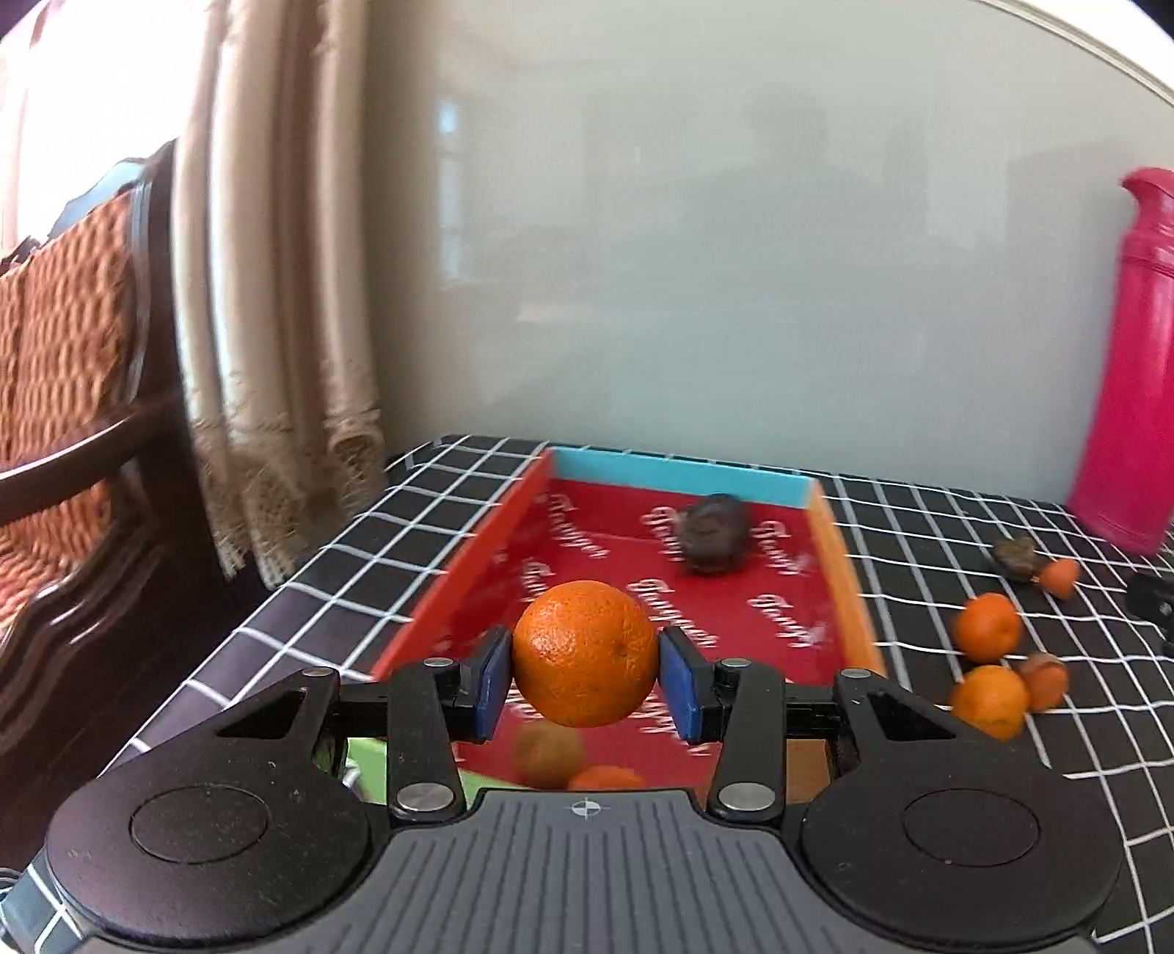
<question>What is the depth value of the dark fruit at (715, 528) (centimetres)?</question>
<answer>About 31.8 cm.</answer>
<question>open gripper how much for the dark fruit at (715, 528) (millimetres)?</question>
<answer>That'd be about 45 mm.</answer>
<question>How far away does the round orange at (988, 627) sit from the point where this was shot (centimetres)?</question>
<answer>23.4 cm or so.</answer>
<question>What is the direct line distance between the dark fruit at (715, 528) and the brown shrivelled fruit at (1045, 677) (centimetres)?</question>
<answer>Best guess: 21.4 cm.</answer>
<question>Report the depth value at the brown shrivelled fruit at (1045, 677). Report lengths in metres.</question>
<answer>Roughly 0.198 m.</answer>
